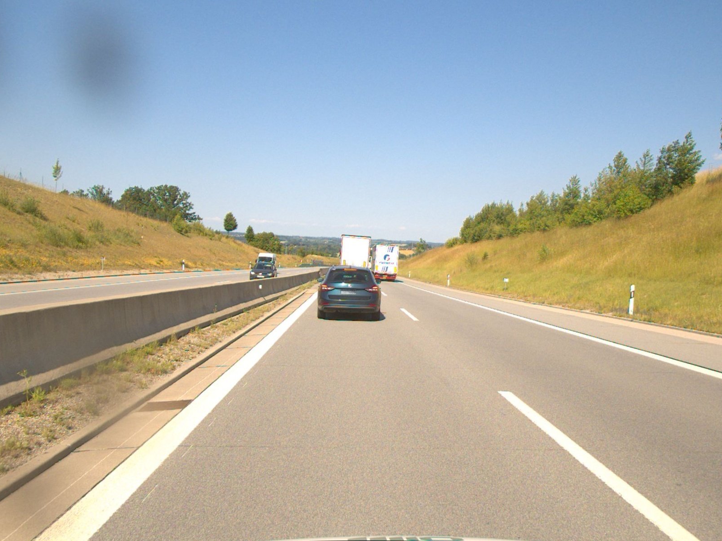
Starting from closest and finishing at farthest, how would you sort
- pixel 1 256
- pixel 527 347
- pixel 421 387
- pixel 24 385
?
pixel 24 385, pixel 421 387, pixel 527 347, pixel 1 256

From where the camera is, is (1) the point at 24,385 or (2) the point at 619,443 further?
(1) the point at 24,385

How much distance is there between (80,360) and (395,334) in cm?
878

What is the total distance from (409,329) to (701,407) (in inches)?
401

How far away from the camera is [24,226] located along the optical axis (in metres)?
53.6

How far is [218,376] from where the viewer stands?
10116 millimetres

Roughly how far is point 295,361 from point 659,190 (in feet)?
174

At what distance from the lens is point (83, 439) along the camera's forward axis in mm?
6402

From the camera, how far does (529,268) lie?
57.5 meters

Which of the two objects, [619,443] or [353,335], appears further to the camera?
[353,335]

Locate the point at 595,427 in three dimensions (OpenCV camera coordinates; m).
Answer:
(2.27, 1.45, 7.06)

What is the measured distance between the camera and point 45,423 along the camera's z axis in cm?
663

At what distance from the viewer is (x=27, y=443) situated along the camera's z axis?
599 cm

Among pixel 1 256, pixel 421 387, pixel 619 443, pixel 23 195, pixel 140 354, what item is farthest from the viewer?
pixel 23 195

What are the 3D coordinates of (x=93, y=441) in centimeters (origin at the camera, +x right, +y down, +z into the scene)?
(-240, 146, 656)

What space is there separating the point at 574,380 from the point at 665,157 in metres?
51.6

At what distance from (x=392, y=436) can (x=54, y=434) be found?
9.64 feet

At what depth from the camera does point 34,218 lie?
5510cm

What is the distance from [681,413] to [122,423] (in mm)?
5865

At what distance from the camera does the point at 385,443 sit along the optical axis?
6376 millimetres

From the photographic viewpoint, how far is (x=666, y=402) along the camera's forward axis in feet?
28.0

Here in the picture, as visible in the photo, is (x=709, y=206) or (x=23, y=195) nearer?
(x=709, y=206)

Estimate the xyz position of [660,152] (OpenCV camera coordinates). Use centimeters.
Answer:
(2344, -883, 5673)
